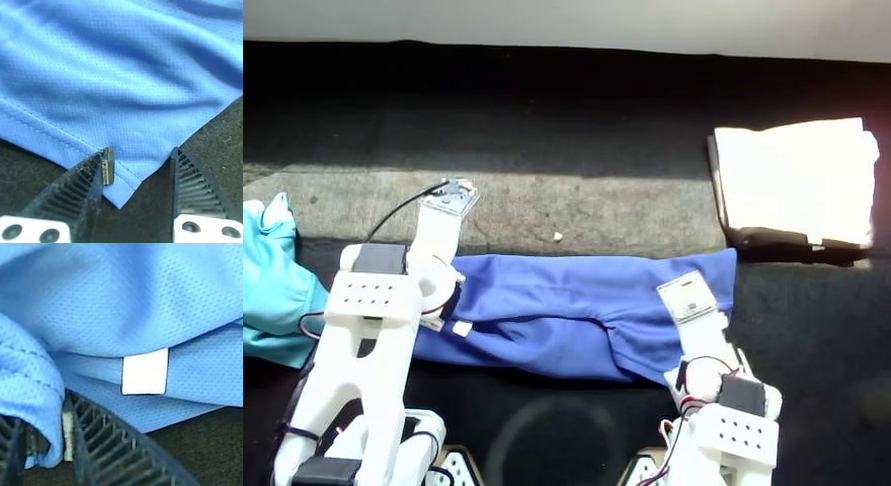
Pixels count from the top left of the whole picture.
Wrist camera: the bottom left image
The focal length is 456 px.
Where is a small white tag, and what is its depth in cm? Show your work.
Location: (143, 375)
Edge pixels: (122, 371), (167, 371)
Apparent size = 167 - 122 = 45 px
Real size ≈ 1.5 cm
Depth = focal length × real size / apparent size = 456 × 1.5 / 45 = 15.2 cm
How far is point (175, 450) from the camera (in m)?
0.19
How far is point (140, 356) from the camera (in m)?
0.15
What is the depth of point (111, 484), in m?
0.09
